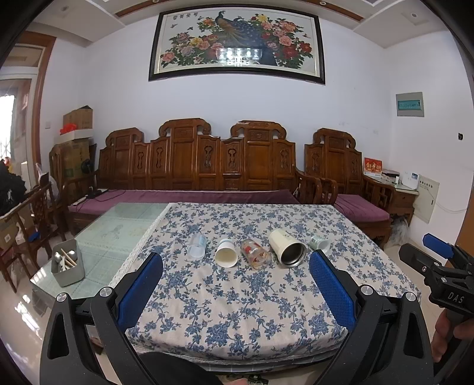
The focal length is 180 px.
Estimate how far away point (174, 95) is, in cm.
150.6
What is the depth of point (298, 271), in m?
0.512
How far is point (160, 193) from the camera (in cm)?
155.4
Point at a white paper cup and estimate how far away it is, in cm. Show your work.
Location: (226, 256)
Opposite edges: (216, 249), (237, 257)
Span in the image = sqrt((237 - 216)^2 + (257 - 249)^2) = 22 px
Physical span ≈ 6.8 cm
Distance = focal length * physical span / span in the image = 180 * 6.8 / 22 = 55.6 cm
